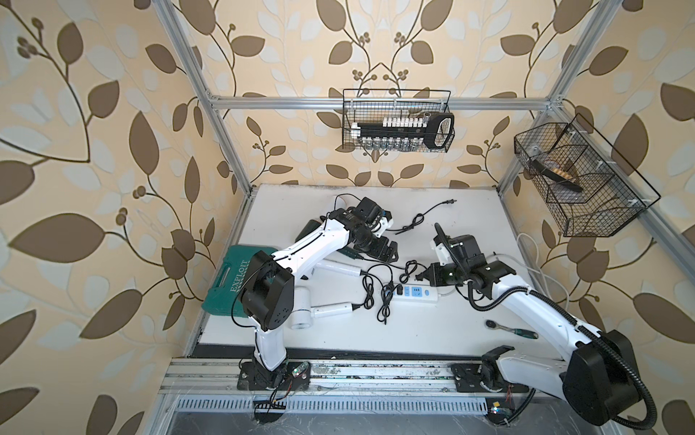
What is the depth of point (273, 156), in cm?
113.0
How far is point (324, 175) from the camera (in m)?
1.213
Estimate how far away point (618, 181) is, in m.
0.664
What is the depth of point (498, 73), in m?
0.868
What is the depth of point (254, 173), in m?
1.212
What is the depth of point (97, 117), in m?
0.566
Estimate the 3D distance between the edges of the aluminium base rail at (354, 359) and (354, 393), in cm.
8.2
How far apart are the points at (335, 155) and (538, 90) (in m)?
0.764
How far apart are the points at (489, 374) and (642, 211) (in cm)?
51.8
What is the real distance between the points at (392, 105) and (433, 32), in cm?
23.2
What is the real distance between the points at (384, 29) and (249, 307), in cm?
81.9
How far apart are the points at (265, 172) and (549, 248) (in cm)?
118.3
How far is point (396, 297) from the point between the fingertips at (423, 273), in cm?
12.0
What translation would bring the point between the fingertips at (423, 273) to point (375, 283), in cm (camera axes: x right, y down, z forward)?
-14.9, 5.2, 8.6
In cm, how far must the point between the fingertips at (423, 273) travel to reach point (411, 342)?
20.6
